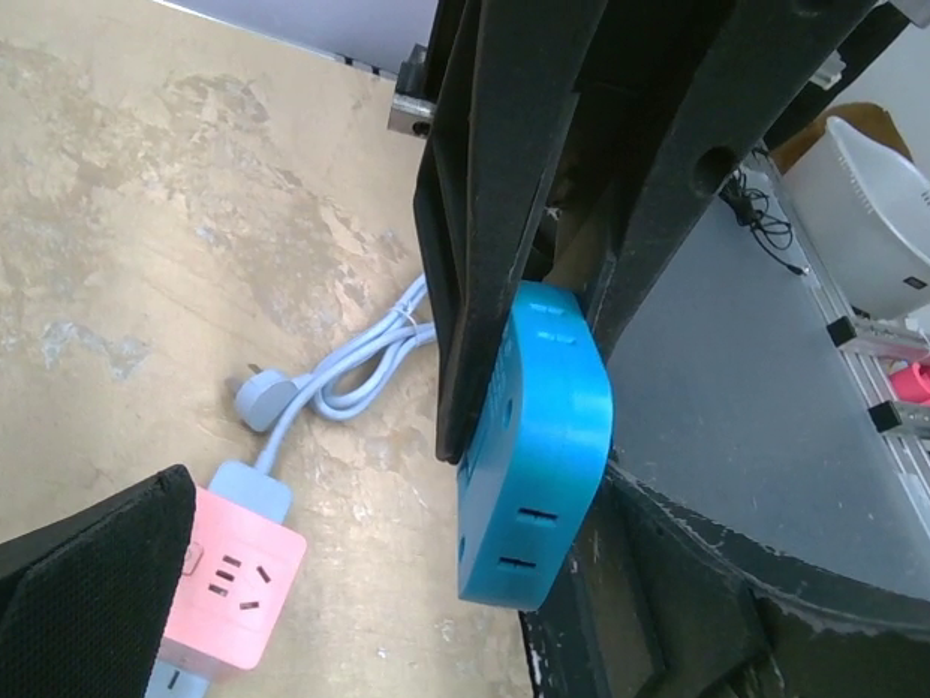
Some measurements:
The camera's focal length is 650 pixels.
Which side of the fingers is the pink block at [246, 553] on, and how far over?
[1] left 2.7 inches
[2] right 2.7 inches
[1] left 2.7 inches

How far must the jaws travel forward to reach the level of the pink block at [246, 553]?
[1] 1.6 inches
[2] 3.7 inches
[3] 1.1 inches
[4] 2.4 inches
[1] 1.6 inches

Does the bright blue plug appear on the left or right relative to the tool tip?
[1] right
[2] left
[1] right

